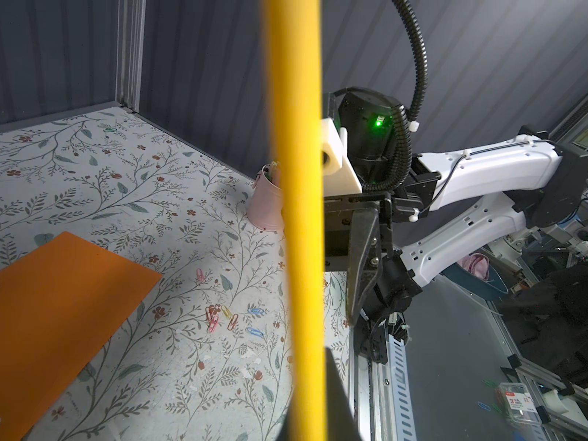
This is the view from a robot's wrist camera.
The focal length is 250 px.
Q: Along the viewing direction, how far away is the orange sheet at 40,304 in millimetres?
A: 327 millimetres or so.
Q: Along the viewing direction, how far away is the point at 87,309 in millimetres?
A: I'd say 341 millimetres.
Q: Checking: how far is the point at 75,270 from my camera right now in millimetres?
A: Roughly 367 millimetres from the viewpoint.
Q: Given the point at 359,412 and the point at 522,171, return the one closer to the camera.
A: The nearer one is the point at 522,171.
